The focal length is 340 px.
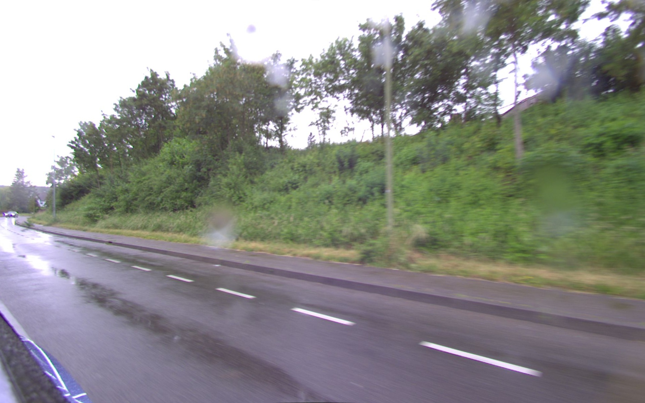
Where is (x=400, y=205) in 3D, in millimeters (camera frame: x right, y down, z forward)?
(2440, 129, 9882)

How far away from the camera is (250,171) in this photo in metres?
17.5

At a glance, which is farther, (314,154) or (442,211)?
(314,154)

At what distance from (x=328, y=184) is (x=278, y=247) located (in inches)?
176

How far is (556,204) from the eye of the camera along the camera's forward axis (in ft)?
23.7

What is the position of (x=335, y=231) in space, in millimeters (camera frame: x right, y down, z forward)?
(508, 869, 9594)

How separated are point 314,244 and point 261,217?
139 inches

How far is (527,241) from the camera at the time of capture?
6629 millimetres

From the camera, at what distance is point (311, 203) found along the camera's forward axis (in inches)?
468

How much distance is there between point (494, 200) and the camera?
27.2ft

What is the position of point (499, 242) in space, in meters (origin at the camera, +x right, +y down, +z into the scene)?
(3.81, 0.85, 7.00)

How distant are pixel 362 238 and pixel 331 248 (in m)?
1.01

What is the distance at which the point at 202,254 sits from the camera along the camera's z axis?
33.1ft

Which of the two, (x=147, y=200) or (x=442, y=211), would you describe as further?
(x=147, y=200)

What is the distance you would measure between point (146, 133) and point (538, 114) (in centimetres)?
2979

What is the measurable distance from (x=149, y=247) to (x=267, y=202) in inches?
184

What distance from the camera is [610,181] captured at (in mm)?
7233

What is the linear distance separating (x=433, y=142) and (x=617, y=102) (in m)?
6.10

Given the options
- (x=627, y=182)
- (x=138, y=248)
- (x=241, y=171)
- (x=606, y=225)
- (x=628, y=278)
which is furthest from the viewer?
(x=241, y=171)

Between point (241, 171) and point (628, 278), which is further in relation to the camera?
point (241, 171)

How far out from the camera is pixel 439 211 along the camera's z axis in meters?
8.50

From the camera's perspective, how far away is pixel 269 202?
14052 millimetres

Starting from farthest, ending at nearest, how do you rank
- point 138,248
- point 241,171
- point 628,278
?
point 241,171
point 138,248
point 628,278
